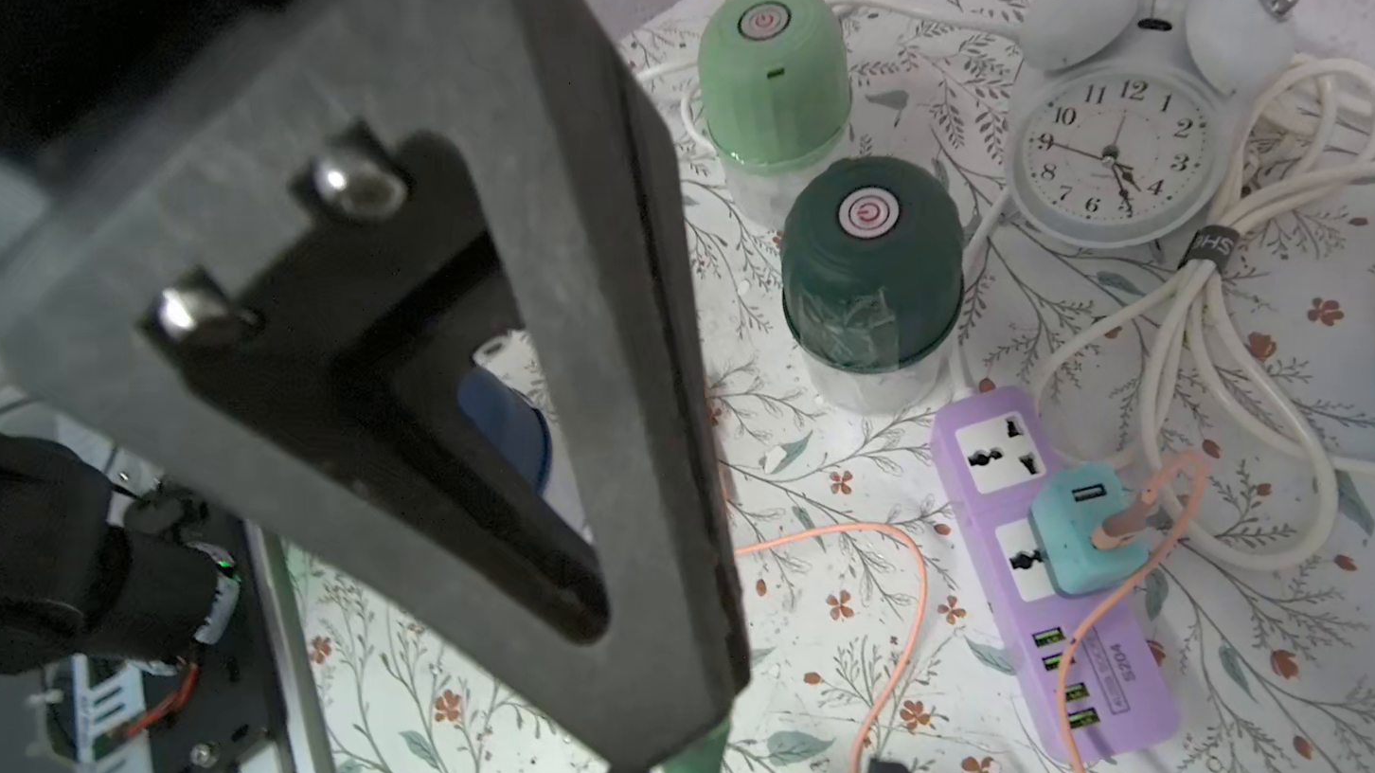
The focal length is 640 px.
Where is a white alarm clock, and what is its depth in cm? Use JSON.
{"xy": [1152, 58], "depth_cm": 28.4}
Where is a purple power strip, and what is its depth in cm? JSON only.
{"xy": [994, 464], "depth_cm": 30.8}
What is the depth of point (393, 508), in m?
0.068
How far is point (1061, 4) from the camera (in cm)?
28.9
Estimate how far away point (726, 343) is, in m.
0.402
